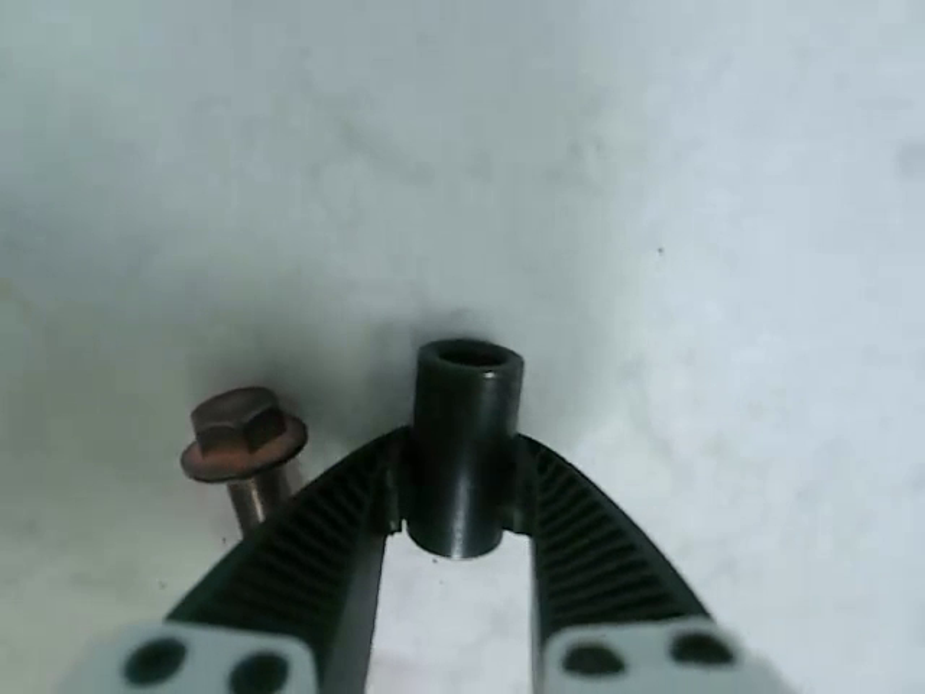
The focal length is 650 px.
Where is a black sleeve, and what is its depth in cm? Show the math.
Pixel: (463, 441)
Opposite edges: (452, 559), (472, 338)
Apparent size = √((472 - 452)² + (559 - 338)²) = 222 px
Actual size ≈ 4.0 cm
Distance from the camera = focal length · actual size / apparent size = 650 · 4.0 / 222 = 11.7 cm
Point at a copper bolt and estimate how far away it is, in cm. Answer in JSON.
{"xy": [244, 441], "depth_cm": 11.6}
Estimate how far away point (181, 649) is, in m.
0.073
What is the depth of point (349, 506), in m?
0.103
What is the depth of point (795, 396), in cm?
13.0
